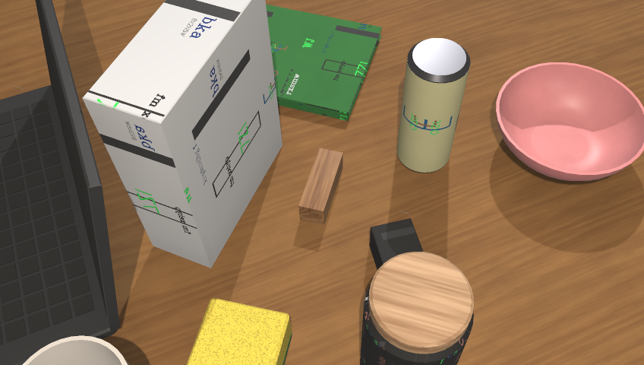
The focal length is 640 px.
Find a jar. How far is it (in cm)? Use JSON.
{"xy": [416, 312], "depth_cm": 39.9}
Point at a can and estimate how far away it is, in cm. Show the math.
Position in the image: (431, 103)
Endpoints: (402, 101), (459, 108)
Size in pixels = sqrt((459 - 402)^2 + (108 - 101)^2) = 57 px
Real size ≈ 5.0 cm
Depth = focal length * real size / size in pixels = 640 * 5.0 / 57 = 56.1 cm
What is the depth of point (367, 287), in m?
0.567
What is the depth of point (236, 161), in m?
0.558
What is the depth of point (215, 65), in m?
0.465
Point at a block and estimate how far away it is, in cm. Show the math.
Position in the image: (320, 186)
Endpoints: (309, 221), (332, 151)
Size in pixels = sqrt((332 - 309)^2 + (221 - 151)^2) = 74 px
Real size ≈ 7.4 cm
Depth = focal length * real size / size in pixels = 640 * 7.4 / 74 = 64.0 cm
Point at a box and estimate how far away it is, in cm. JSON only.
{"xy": [191, 120], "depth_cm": 45.7}
